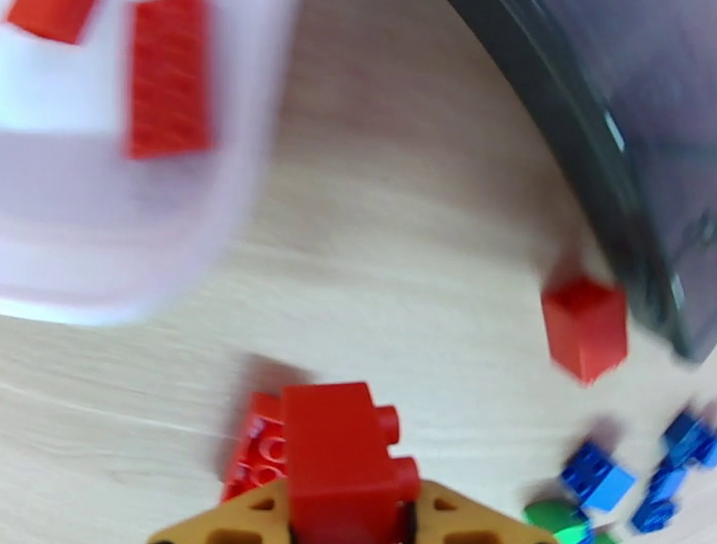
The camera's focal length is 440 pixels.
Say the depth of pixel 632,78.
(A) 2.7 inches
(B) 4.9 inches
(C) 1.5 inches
B
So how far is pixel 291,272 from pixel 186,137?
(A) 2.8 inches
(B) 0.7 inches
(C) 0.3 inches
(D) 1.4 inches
A
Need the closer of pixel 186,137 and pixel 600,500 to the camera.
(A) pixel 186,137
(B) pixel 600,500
A
